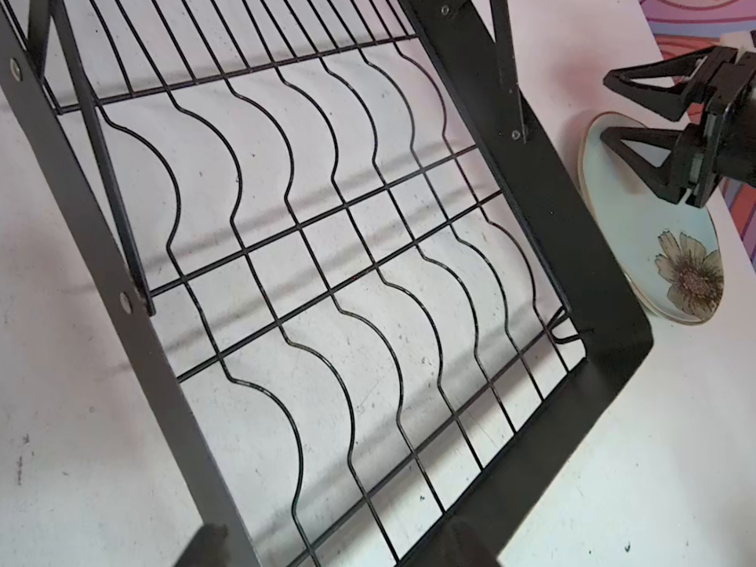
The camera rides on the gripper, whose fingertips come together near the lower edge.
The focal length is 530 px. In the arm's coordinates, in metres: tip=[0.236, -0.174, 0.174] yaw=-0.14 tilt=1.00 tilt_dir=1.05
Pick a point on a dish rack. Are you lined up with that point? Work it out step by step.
Dish rack: at (375, 311)
Spot straight below the gripper: (137, 537)
Error right in the picture ~ 0.113 m
Error up in the picture ~ 0.107 m
Picture right, in the arm's axes = (cos(yaw), sin(yaw)) = (cos(-0.14), sin(-0.14)) = (0.990, -0.140)
Picture up, in the arm's axes = (-sin(yaw), cos(yaw)) = (0.140, 0.990)
Move = error right * picture right + error up * picture up = 0.113 * (0.990, -0.140) + 0.107 * (0.140, 0.990) = (0.127, 0.090) m
Target = tip + move = (0.236, -0.174) + (0.127, 0.090) = (0.363, -0.084) m
Distance to move = sqrt(0.127**2 + 0.090**2) = 0.156 m
Lined up (within 0.02 m)? 0.156 >= 0.02, so no
